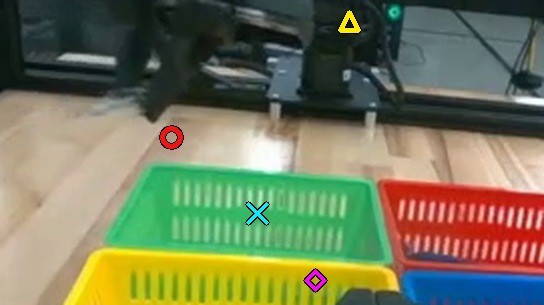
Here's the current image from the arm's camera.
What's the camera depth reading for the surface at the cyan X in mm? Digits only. 442
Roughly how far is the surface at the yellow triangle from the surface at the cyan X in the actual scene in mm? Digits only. 330
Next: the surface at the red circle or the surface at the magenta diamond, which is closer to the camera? surface at the magenta diamond
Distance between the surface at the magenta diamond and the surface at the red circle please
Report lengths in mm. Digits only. 358
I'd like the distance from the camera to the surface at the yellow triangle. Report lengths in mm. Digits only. 701
